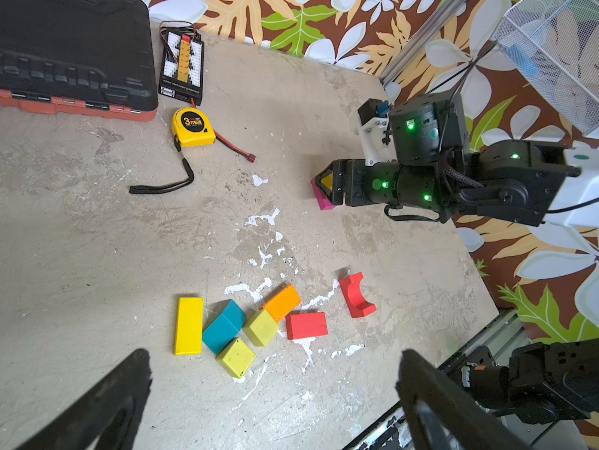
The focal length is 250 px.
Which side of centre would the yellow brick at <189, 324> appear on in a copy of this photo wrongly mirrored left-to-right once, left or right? right
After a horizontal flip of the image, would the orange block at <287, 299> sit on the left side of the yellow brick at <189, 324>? yes
